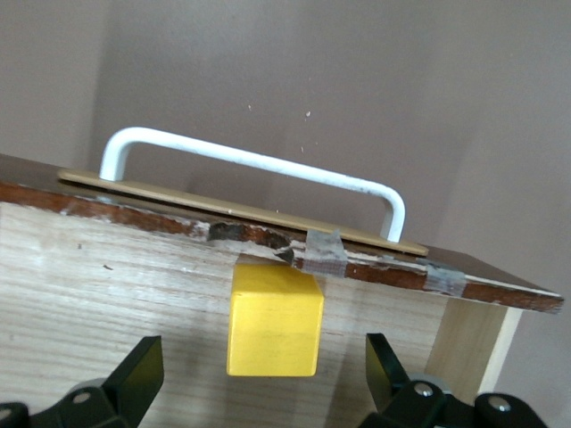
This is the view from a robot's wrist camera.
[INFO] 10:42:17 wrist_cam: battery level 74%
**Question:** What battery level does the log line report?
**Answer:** 74%

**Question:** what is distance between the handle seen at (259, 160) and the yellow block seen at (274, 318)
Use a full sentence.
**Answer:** In the real scene, the handle seen at (259, 160) and the yellow block seen at (274, 318) are separated by 3.2 inches, point to point.

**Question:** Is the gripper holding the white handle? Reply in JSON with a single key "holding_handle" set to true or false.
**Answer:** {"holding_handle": false}

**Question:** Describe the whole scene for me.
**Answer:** A wooden structure with a worn, dark top edge is seen at a tilt, with a white bar handle mounted on top and pieces of grey tape along the edge. A yellow block is in front of the pale wood below the edge. Two black gripper fingers reach in from the bottom of the view, and the background is a plain greyish-brown surface.

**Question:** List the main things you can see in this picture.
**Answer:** White handle, yellow block, wooden structure, tape, black gripper fingers

